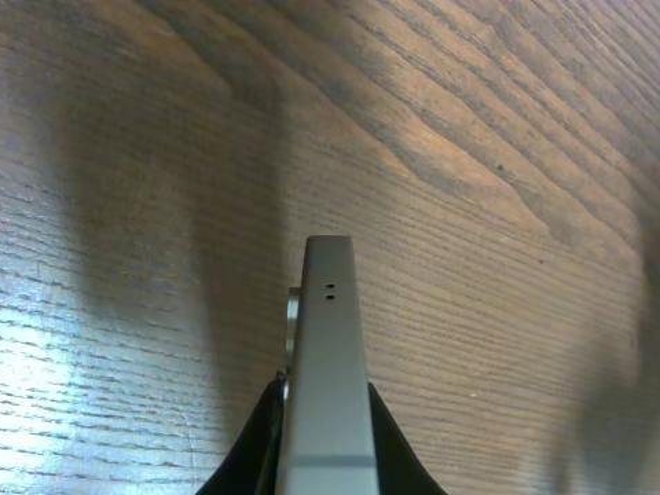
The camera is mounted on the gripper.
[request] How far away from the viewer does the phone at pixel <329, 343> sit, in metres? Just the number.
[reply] 0.084
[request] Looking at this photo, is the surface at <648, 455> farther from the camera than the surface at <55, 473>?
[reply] Yes
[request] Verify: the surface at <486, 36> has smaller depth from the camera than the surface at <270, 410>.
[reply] No
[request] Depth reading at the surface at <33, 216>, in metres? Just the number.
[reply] 0.128
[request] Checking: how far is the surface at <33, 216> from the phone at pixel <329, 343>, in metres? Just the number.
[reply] 0.099
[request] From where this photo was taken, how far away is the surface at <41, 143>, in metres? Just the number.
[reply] 0.126
